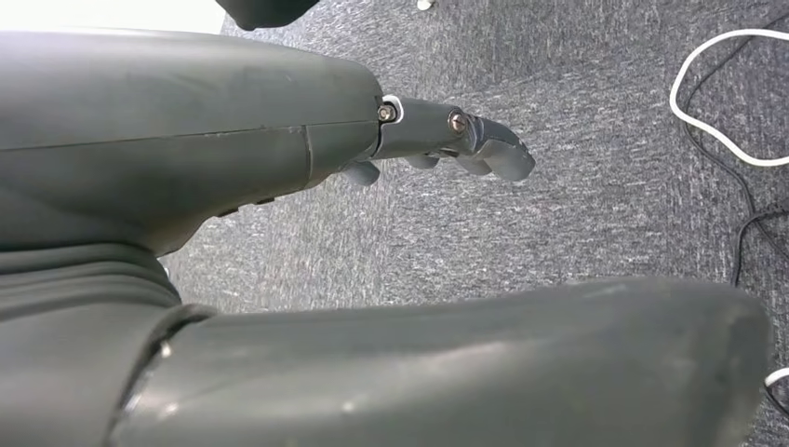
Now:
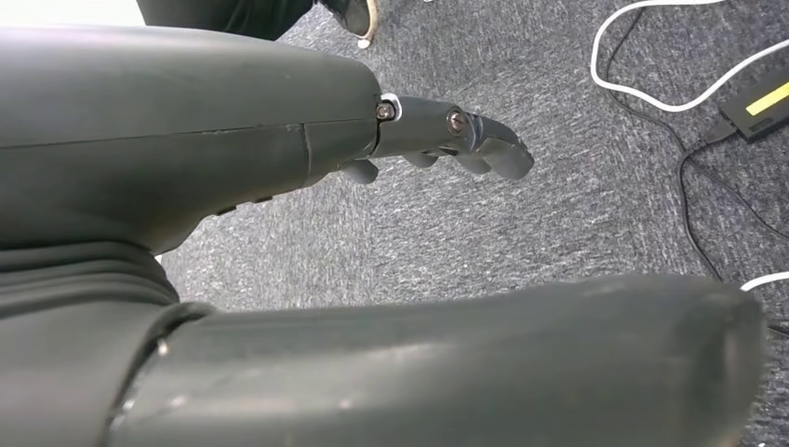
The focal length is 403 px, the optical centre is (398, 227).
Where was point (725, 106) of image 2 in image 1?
out of view
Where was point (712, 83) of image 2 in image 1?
out of view
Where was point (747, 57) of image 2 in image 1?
out of view
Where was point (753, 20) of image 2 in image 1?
out of view
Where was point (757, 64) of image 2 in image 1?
out of view
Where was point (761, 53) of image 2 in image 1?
out of view
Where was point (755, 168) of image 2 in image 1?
out of view
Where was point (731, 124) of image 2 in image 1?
out of view
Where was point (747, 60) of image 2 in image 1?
out of view
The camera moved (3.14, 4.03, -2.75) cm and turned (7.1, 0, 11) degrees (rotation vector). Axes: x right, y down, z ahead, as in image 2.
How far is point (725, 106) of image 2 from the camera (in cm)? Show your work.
Match in image 1: out of view, so can't triangulate
Depth ≈ 34.9 cm
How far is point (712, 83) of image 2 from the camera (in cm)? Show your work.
Match in image 1: out of view, so can't triangulate
Depth ≈ 36.1 cm
